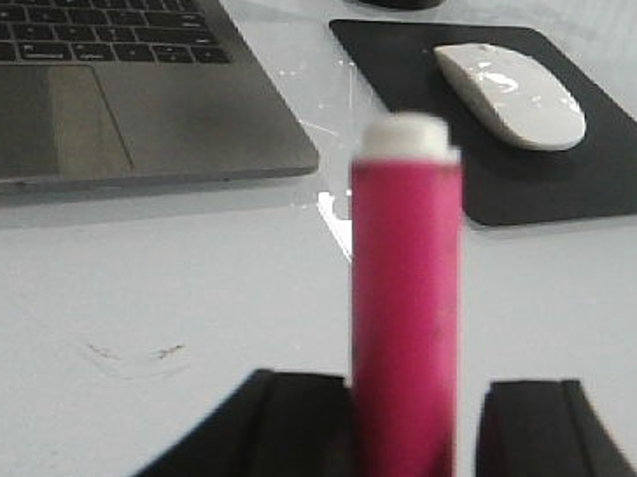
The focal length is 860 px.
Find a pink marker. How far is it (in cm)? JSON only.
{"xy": [406, 166], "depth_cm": 9.6}
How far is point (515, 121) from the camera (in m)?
0.454
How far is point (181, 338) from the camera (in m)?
0.302
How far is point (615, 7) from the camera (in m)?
0.703
